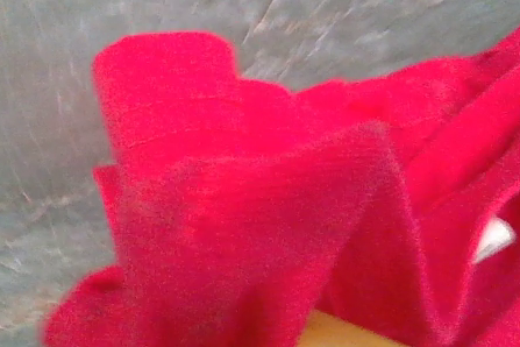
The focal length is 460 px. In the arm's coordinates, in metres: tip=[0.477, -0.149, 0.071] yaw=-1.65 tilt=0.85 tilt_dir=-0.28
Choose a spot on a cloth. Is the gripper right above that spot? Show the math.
Cloth: at (437, 148)
Where the gripper would land: (199, 327)
Gap right in the picture: about 0.063 m
Gap up in the picture: about 0.048 m
Picture right, in the arm's axes = (cos(yaw), sin(yaw)) = (cos(-1.65), sin(-1.65)) = (-0.079, -0.997)
Picture up, in the arm's axes = (-sin(yaw), cos(yaw)) = (0.997, -0.079)
Move = gap right * picture right + gap up * picture up = 0.063 * (-0.079, -0.997) + 0.048 * (0.997, -0.079) = (0.043, -0.067) m
Target = tip + move = (0.477, -0.149) + (0.043, -0.067) = (0.520, -0.216) m
Length of the move = sqrt(0.043^2 + (-0.067)^2) = 0.080 m
Lined up (within 0.02 m)? 0.080 >= 0.02, so no
